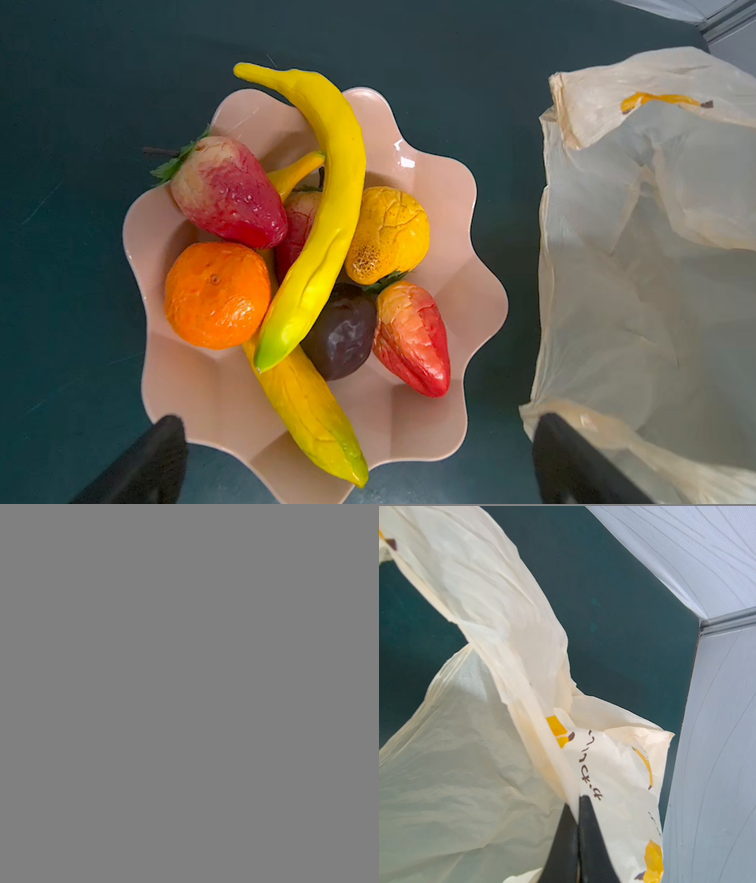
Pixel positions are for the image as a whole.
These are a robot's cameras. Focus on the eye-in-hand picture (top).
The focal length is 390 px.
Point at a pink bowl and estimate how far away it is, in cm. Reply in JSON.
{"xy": [409, 427], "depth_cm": 25.8}
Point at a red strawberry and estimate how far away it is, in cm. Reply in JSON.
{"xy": [229, 198], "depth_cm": 21.5}
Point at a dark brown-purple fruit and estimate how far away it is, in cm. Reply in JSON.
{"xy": [346, 329], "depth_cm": 24.6}
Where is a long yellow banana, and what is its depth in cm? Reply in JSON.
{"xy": [325, 198], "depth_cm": 24.5}
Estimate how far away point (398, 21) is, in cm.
40.6
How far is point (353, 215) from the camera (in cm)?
24.4
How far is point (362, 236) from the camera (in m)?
0.256
